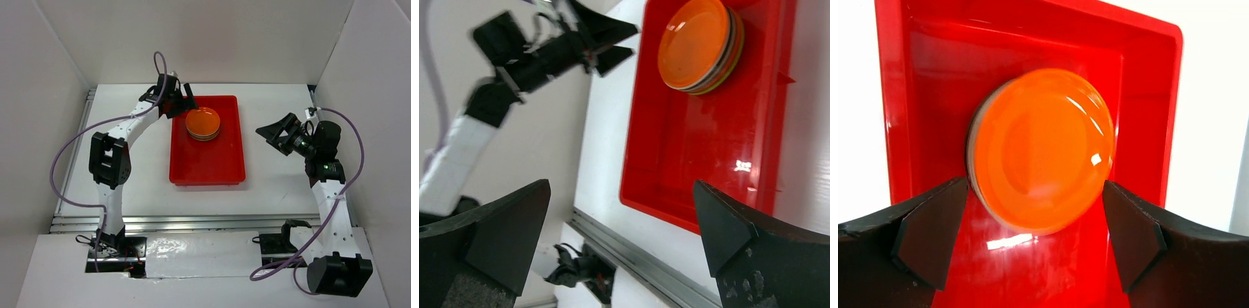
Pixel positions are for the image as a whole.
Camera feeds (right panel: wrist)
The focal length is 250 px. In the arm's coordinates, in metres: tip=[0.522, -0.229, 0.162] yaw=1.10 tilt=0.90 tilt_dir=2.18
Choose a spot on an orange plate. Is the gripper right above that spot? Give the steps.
Orange plate: pixel (1043, 151)
Spot straight below the gripper: (990, 166)
Error right in the picture ≈ 0.055 m
Error up in the picture ≈ 0.010 m
Picture right, in the arm's axes = (cos(yaw), sin(yaw)) = (cos(1.10), sin(1.10)) = (0.454, 0.891)
Picture up, in the arm's axes = (-sin(yaw), cos(yaw)) = (-0.891, 0.454)
Move = error right · picture right + error up · picture up = 0.055 · (0.454, 0.891) + 0.010 · (-0.891, 0.454) = (0.016, 0.054) m
Goal = tip + move = (0.522, -0.229) + (0.016, 0.054) = (0.538, -0.175) m
Length of the move = √(0.016² + 0.054²) = 0.056 m
Lined up (within 0.02 m)? 0.056 ≥ 0.02, so no
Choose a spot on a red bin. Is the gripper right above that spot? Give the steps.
Red bin: pixel (1140, 96)
Spot straight below the gripper: (990, 166)
Error right in the picture ≈ 0.202 m
Error up in the picture ≈ 0.073 m
Picture right, in the arm's axes = (cos(yaw), sin(yaw)) = (cos(1.10), sin(1.10)) = (0.454, 0.891)
Picture up, in the arm's axes = (-sin(yaw), cos(yaw)) = (-0.891, 0.454)
Move = error right · picture right + error up · picture up = 0.202 · (0.454, 0.891) + 0.073 · (-0.891, 0.454) = (0.027, 0.213) m
Goal = tip + move = (0.522, -0.229) + (0.027, 0.213) = (0.549, -0.016) m
Length of the move = √(0.027² + 0.213²) = 0.215 m
Lined up (within 0.02 m)? 0.215 ≥ 0.02, so no
